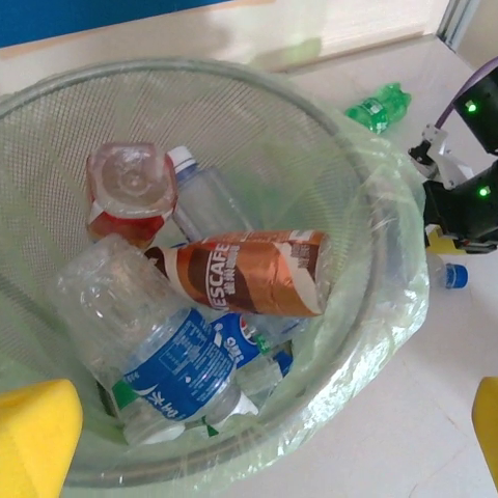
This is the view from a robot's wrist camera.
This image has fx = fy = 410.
If the wrist camera were aimed at the brown-labelled bottle at (x=248, y=275), which way should it pan to aim at the red-topped bottle at (x=130, y=188), right or left? -> left
Sweeping the brown-labelled bottle at (x=248, y=275) away from the red-topped bottle at (x=130, y=188) means moving it which way in the image, left or right? -> right
To push the crumpled blue-labelled bottle at (x=160, y=363) off the farther of the photo's left and right edges, which side of it do I poke, left or right? -> left
